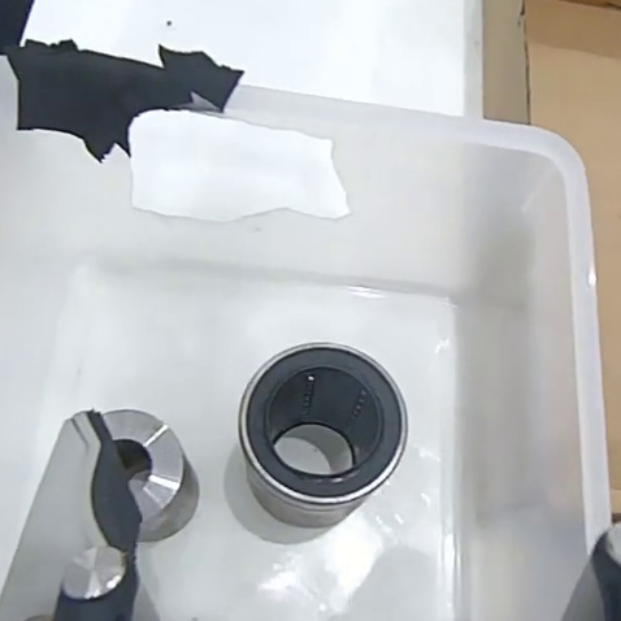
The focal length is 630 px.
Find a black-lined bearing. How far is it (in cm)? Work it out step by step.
Position in the image: (335, 389)
Endpoints: (261, 369), (370, 491)
Apparent size = √((370 − 261)² + (491 − 369)²) = 164 px
True size ≈ 5.1 cm
Depth = focal length × true size / apparent size = 630 × 5.1 / 164 = 19.6 cm
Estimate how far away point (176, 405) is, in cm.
25.6
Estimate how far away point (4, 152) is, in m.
0.20
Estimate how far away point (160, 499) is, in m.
0.19
